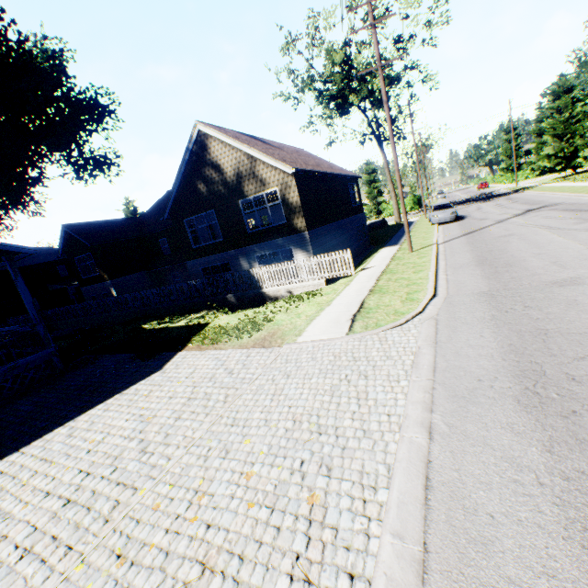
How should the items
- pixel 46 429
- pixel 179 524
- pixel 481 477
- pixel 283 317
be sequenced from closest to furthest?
pixel 481 477, pixel 179 524, pixel 46 429, pixel 283 317

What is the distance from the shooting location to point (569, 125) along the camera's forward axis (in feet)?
119

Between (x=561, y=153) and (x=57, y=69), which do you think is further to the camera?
(x=561, y=153)

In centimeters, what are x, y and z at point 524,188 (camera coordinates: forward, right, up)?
(3684, 2884, 1318)

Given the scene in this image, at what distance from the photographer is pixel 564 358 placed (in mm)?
4566

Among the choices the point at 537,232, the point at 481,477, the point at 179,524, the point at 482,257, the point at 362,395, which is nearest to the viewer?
the point at 481,477

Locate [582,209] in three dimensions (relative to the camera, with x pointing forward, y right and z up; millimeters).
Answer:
(15234, 14973, 4356)

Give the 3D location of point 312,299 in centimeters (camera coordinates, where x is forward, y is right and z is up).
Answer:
(1188, 76, -24)

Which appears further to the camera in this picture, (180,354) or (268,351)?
(180,354)

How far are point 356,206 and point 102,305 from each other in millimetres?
23855

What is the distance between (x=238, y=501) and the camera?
11.6 feet

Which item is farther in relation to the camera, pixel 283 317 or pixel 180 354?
pixel 283 317

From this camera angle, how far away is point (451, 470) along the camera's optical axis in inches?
128

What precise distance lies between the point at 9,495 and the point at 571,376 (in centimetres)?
894

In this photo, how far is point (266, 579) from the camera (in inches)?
104

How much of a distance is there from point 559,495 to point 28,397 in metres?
12.8

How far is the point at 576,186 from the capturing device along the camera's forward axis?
25375mm

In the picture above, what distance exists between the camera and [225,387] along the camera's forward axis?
21.6 feet

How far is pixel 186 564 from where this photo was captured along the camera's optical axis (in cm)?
298

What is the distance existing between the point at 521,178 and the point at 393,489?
74.9 metres

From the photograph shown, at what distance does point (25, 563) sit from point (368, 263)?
15095mm

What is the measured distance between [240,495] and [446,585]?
2267 millimetres

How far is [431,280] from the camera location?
391 inches
